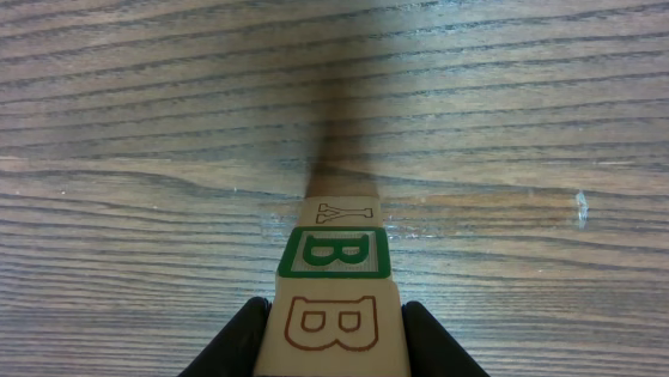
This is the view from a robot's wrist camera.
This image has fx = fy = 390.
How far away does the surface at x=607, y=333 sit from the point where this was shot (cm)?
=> About 17.1 cm
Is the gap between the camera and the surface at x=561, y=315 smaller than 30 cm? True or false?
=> True
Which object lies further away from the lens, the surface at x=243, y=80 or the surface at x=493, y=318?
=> The surface at x=493, y=318
